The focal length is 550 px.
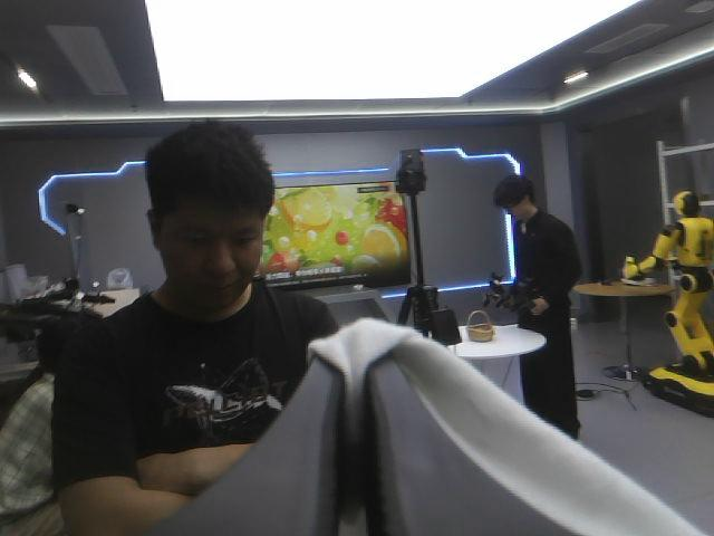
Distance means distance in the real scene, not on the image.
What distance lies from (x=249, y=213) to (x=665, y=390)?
422.2 cm

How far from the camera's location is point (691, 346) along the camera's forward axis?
392.9 centimetres

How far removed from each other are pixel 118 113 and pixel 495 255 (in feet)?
11.07

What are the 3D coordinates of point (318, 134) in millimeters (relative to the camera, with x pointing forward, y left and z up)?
(4808, 296, 926)

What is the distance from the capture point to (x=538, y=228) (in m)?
2.90

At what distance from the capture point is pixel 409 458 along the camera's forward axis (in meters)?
0.07

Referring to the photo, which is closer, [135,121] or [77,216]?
[77,216]

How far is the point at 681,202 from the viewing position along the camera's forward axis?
378.5cm

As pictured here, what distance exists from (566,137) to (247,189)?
4974mm

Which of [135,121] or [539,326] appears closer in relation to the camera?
[539,326]

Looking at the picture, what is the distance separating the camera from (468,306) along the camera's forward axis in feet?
15.88

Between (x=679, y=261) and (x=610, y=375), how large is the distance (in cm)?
129.4

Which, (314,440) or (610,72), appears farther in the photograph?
(610,72)

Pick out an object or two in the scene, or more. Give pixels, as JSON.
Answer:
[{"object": "T-shirt", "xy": [481, 424]}]

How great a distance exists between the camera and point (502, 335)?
290.3cm

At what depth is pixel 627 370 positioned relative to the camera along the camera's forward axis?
455.9 cm

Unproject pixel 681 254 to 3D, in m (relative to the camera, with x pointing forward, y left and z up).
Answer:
(3.745, -2.207, -0.091)

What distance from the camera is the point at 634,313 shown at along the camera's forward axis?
4971mm
